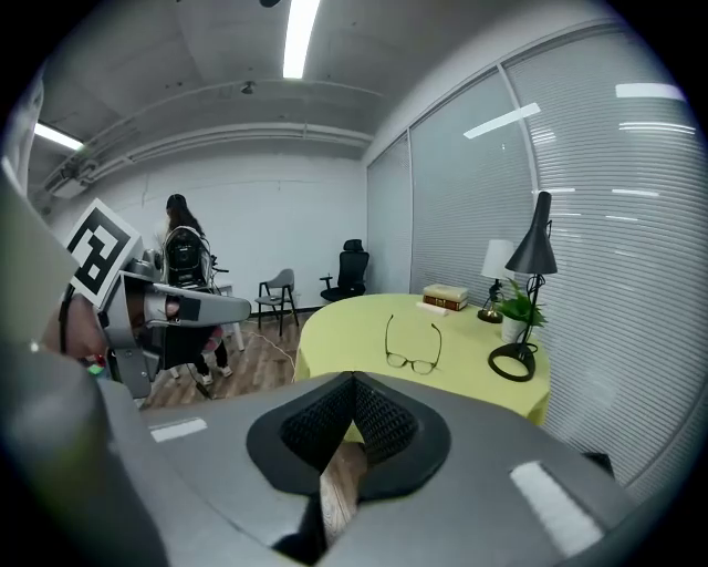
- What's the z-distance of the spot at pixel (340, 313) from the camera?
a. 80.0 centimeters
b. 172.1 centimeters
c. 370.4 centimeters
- a
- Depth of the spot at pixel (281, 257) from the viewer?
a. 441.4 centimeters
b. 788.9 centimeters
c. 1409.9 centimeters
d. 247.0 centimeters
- d
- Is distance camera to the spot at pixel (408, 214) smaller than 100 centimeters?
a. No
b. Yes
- a
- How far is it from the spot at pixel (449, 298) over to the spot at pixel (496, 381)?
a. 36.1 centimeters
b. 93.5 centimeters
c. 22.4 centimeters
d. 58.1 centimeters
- d
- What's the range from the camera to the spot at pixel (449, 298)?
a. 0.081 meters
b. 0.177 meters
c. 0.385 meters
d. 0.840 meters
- d
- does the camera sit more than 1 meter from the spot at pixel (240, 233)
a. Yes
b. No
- a
